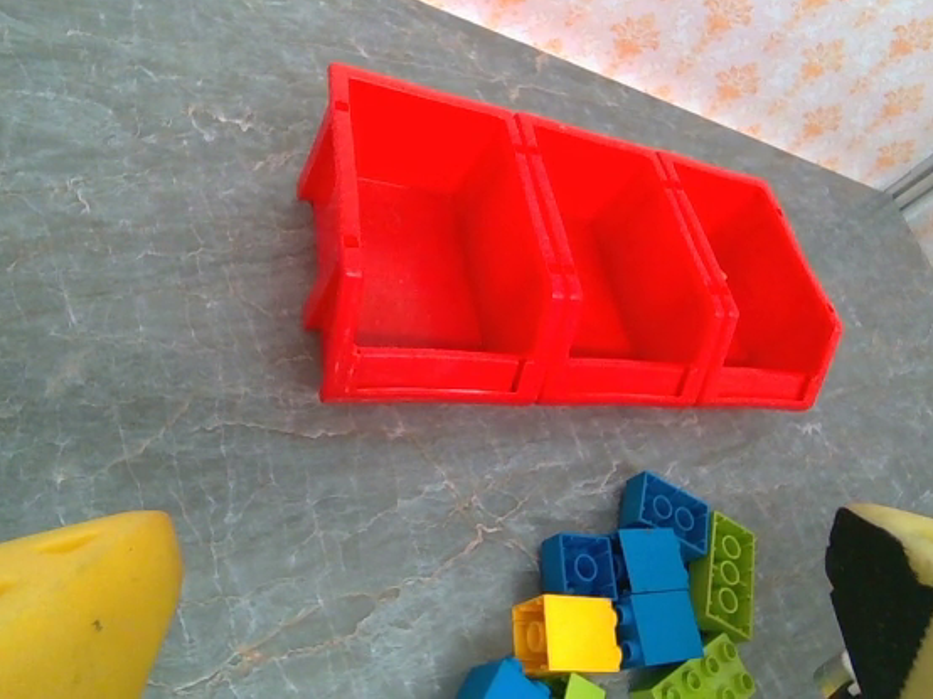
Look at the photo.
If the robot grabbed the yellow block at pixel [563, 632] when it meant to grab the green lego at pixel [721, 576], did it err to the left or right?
left
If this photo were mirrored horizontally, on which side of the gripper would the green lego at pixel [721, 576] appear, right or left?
left
